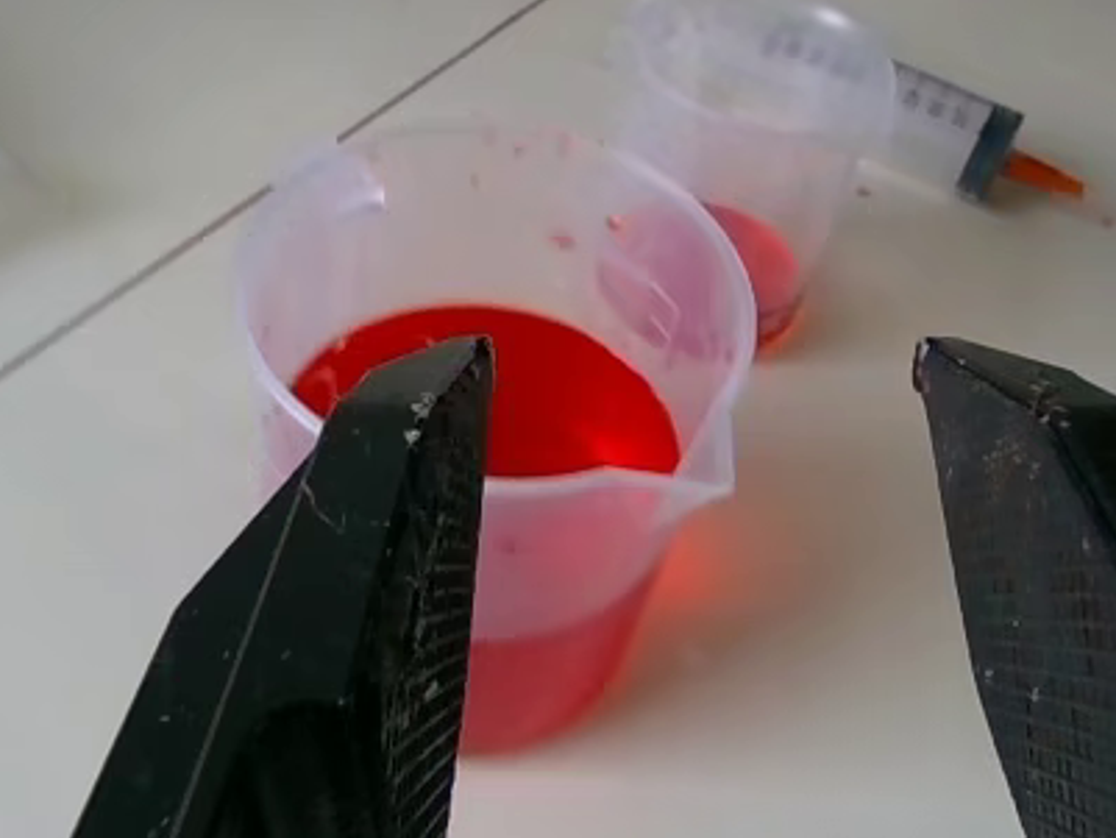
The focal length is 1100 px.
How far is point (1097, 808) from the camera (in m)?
0.07
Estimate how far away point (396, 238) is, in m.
0.24
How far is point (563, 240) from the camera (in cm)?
24.6
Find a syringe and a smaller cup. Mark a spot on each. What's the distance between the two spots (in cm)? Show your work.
Syringe: at (953, 135), depth ≈ 39.6 cm
Smaller cup: at (761, 98), depth ≈ 33.7 cm
Offset across the image ≈ 7.9 cm
Depth offset = 39.6 - 33.7 = 5.9 cm
Distance = sqrt(offset across the image^2 + depth offset^2) = sqrt(7.9^2 + 5.9^2) = 9.9 cm
